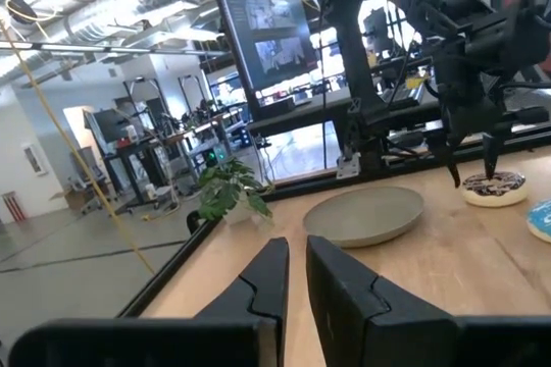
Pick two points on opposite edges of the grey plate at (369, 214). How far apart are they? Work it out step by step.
Real size ≈ 18.8 cm
Edges: (305, 229), (423, 205)
Apparent size = √((423 − 305)² + (229 − 205)²) = 120 px
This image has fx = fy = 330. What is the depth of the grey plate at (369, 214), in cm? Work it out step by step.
Distance = focal length × real size ÷ apparent size = 330 × 18.8 ÷ 120 = 51.7 cm
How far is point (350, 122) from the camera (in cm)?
70.2
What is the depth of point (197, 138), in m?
4.51
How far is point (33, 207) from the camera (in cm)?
503.8
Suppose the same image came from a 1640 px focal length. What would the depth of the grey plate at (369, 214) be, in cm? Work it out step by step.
Distance = focal length × real size ÷ apparent size = 1640 × 18.8 ÷ 120 = 256.9 cm
